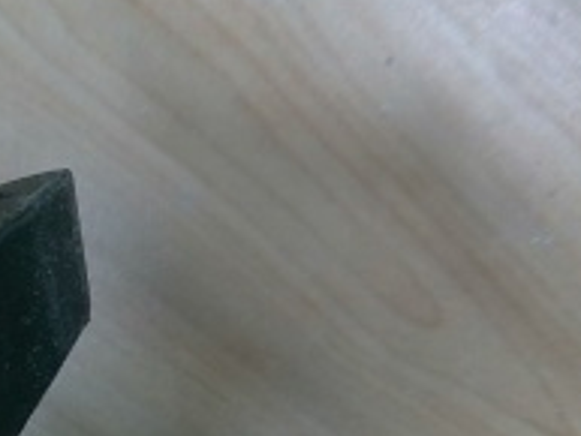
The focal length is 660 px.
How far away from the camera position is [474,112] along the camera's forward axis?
129 millimetres

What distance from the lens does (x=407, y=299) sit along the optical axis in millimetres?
141

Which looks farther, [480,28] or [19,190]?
[480,28]

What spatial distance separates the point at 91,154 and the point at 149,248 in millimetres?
21

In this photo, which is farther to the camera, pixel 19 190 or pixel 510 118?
pixel 510 118

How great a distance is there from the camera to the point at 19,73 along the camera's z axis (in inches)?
4.79

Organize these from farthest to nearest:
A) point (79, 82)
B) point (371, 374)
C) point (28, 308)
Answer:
point (371, 374)
point (79, 82)
point (28, 308)

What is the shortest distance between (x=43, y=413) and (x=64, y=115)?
0.210 feet

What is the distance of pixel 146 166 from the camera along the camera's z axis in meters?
0.128

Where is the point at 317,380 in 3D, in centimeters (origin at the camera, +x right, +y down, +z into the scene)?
(0.6, 3.5, 14.6)

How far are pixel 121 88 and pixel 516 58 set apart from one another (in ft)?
0.251

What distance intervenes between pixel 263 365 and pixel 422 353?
35mm

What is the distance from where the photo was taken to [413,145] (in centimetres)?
13.0

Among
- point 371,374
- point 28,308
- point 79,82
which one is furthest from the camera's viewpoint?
point 371,374

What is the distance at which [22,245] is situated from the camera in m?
0.079

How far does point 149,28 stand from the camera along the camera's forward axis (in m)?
0.120

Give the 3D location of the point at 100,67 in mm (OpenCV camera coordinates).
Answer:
(-35, -28, 122)

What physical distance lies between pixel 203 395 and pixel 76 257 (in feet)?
0.207

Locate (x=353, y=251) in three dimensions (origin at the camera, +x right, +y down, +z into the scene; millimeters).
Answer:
(13, 7, 136)

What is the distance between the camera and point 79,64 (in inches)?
4.79

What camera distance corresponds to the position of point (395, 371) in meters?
0.146

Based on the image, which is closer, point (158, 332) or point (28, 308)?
point (28, 308)
